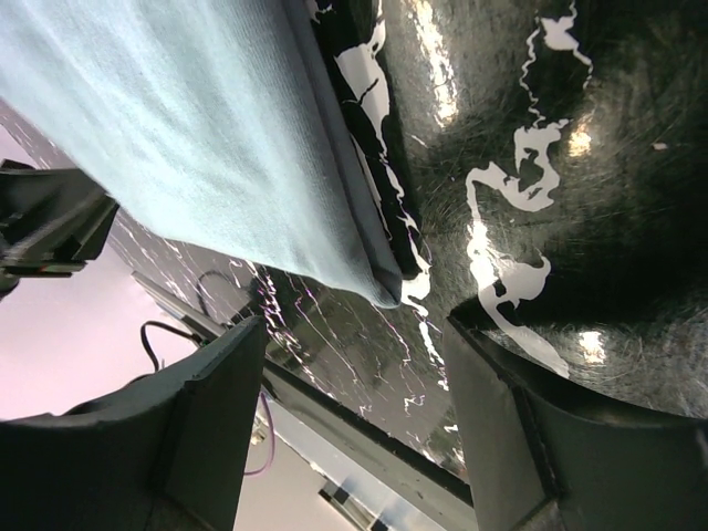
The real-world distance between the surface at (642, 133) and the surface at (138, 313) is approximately 87.2 centimeters.
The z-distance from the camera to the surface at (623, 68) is 6.6 centimeters.
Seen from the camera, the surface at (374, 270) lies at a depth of 14.2 centimeters.
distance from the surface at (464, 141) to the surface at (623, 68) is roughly 3.4 centimeters
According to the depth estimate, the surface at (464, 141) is 9.5 centimeters from the camera.
